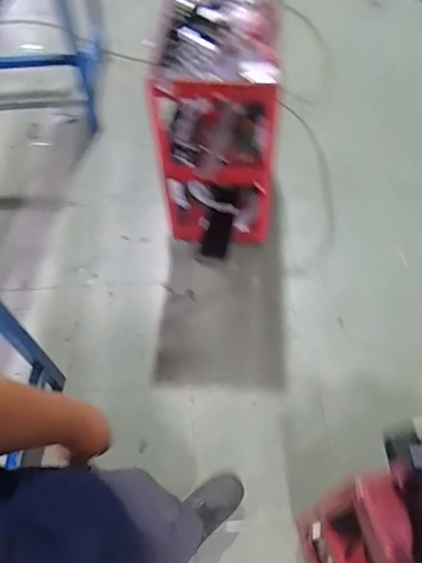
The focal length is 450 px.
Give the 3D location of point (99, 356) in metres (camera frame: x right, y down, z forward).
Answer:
(-0.385, 0.258, 1.545)

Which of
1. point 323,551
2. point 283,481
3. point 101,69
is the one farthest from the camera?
point 101,69

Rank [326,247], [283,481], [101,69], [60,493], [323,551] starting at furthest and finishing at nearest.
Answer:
[101,69], [326,247], [283,481], [323,551], [60,493]

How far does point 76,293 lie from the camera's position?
1.659m

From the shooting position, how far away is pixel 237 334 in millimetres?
1546

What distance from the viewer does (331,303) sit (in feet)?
5.617

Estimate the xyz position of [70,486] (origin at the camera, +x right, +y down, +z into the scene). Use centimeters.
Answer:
(-15.2, 22.2, 48.5)

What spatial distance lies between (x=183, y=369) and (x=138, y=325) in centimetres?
23.9

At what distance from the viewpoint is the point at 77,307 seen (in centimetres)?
163.6

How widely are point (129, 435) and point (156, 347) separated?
1.006ft

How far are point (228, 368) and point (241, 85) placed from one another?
2.840 feet

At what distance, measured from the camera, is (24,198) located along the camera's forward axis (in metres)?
2.061

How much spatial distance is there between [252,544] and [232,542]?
0.176ft

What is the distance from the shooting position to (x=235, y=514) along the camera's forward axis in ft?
4.067

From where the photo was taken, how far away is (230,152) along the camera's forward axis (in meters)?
1.471

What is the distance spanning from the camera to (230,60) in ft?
4.354

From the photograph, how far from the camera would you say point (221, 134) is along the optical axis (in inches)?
56.47

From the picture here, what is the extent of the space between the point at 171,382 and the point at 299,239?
2.437ft

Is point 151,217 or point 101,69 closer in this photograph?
point 151,217

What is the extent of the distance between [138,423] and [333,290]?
2.850 ft

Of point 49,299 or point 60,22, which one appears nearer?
point 49,299

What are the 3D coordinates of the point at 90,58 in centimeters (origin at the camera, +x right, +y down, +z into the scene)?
(-61.4, -114.0, 229.2)

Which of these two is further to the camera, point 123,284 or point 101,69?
point 101,69
